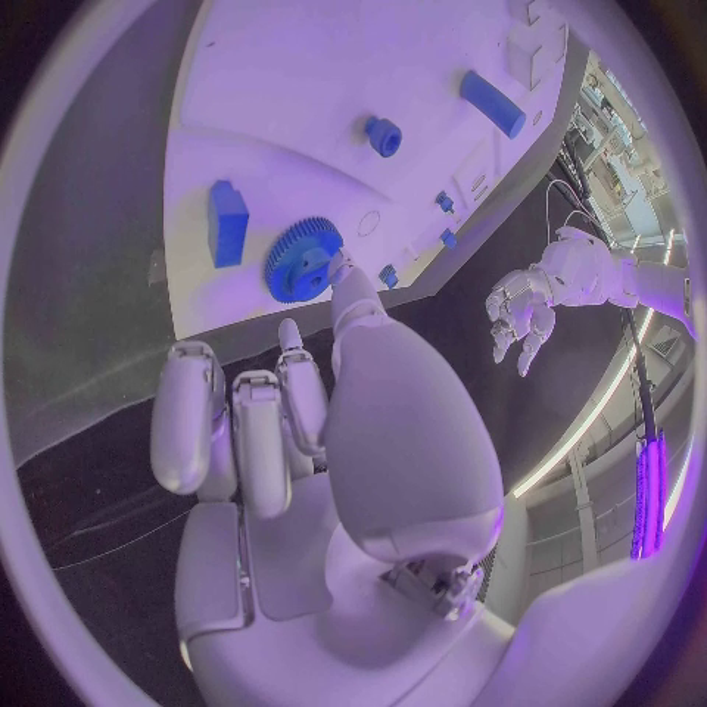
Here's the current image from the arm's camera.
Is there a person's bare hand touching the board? No, there is no bare human hand in view.
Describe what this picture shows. A wrist camera looks past a pale robot hand at a light-coloured board holding several blue parts, with another robot hand off to the right.
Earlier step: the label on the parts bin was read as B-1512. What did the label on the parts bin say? B-1512
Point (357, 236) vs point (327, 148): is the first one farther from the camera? yes
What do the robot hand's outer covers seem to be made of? Smooth hard plastic
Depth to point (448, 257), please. 16.4 in
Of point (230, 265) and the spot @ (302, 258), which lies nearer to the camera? point (230, 265)
